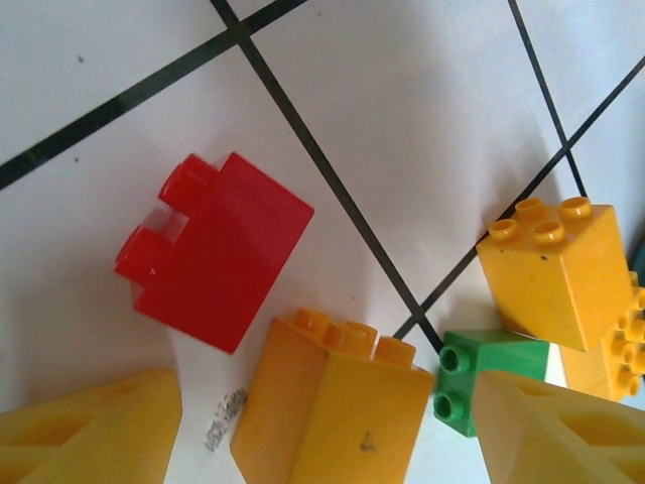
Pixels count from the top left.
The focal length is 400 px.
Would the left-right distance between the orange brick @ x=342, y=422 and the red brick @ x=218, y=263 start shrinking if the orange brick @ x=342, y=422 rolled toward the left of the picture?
Yes
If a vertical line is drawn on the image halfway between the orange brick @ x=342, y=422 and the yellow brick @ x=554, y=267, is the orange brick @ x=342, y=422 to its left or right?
Left
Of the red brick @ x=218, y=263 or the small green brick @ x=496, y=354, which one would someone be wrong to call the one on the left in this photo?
The small green brick
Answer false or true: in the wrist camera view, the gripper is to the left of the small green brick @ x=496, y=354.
True
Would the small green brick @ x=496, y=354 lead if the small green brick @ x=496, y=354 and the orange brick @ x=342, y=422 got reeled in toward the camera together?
No
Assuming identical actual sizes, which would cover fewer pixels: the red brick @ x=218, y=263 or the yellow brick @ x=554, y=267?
The yellow brick
